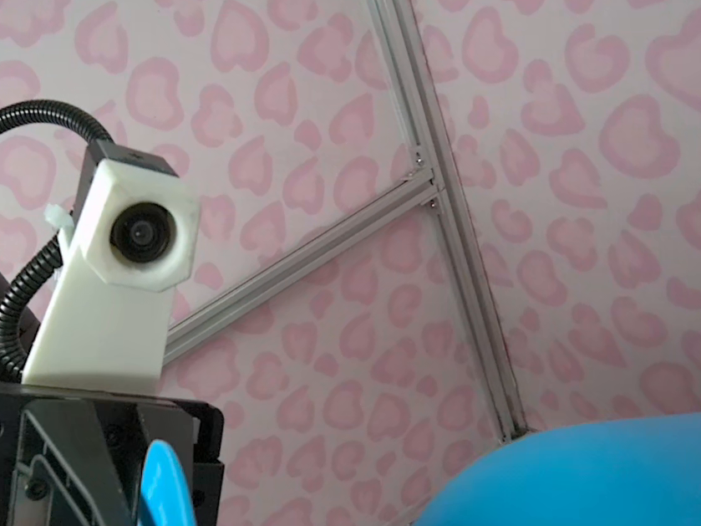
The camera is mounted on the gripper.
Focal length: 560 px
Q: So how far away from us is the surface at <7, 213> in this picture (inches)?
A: about 22.1 inches
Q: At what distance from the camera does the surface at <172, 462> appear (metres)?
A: about 0.108 metres
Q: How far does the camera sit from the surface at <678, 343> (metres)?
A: about 0.677 metres
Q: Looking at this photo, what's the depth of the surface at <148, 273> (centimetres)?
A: about 17.6 centimetres
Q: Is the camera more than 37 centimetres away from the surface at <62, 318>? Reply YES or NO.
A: NO
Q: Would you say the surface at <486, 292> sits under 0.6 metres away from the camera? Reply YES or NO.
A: NO
